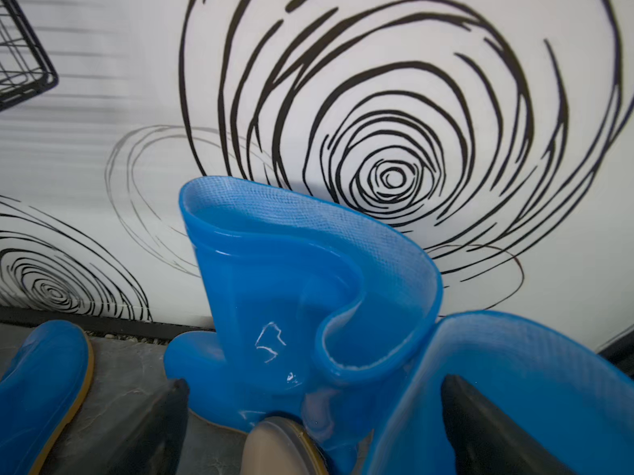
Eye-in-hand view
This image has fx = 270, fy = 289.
<question>I need to know: is pixel (484, 389) over 7 centimetres from the camera? (Y/N)</question>
<answer>Y</answer>
<question>I need to know: is pixel (601, 226) over 10 centimetres from the camera? (Y/N)</question>
<answer>Y</answer>
<question>I need to know: is pixel (329, 146) over 10 centimetres from the camera? (Y/N)</question>
<answer>Y</answer>
<question>I need to know: is pixel (340, 55) over 10 centimetres from the camera? (Y/N)</question>
<answer>Y</answer>
<question>I need to know: is pixel (28, 376) over 60 centimetres from the camera? (Y/N)</question>
<answer>N</answer>
